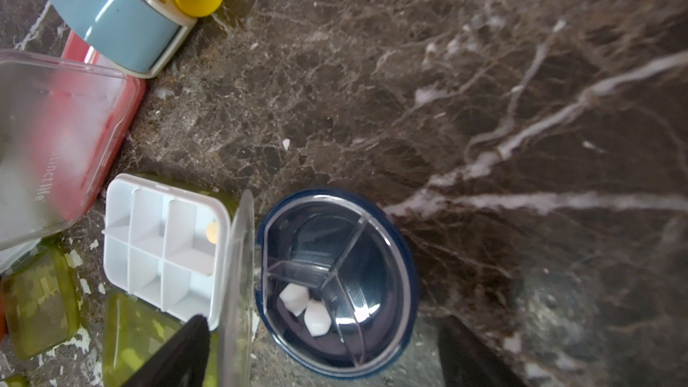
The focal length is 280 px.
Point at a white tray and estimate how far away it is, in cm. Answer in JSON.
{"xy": [164, 261], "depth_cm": 14.5}
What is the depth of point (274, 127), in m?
0.140
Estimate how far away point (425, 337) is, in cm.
11.6
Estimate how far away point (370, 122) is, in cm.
12.1
